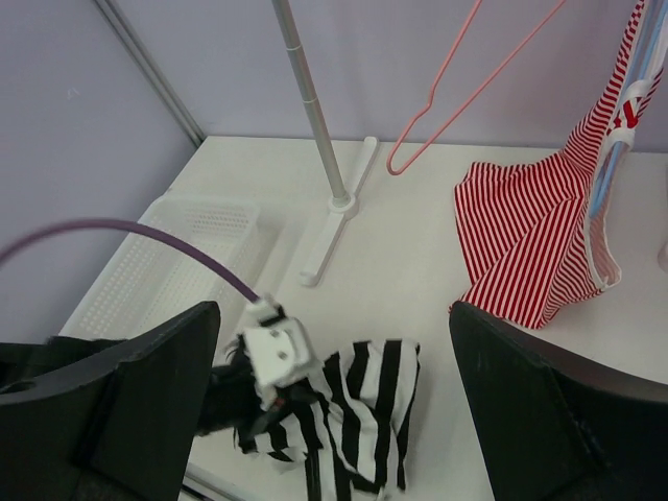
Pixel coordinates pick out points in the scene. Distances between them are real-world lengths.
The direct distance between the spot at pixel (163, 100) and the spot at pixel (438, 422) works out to 95.8 cm.
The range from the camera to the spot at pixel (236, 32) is 79.4 cm.
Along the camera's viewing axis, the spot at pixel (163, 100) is 101.2 cm out.
